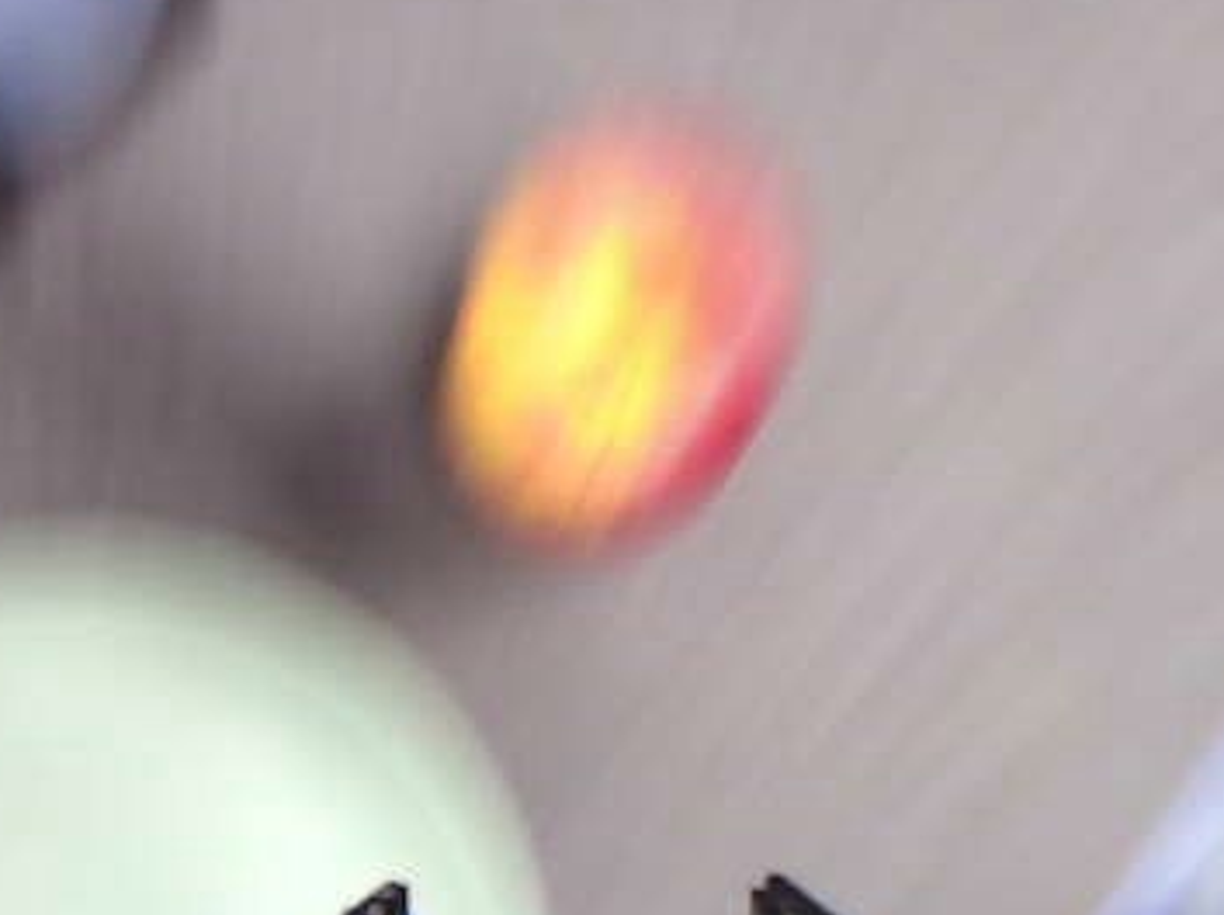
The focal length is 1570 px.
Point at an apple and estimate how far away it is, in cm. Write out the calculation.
Position in the image: (612, 330)
Endpoints: (464, 285), (773, 388)
Size in pixels = √((773 − 464)² + (388 − 285)²) = 326 px
Actual size ≈ 6.7 cm
Distance = focal length × actual size / size in pixels = 1570 × 6.7 / 326 = 32.3 cm
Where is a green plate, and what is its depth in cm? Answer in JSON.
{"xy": [5, 892], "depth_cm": 34.0}
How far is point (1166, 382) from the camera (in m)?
0.380
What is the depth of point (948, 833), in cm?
35.8
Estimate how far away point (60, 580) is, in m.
0.355
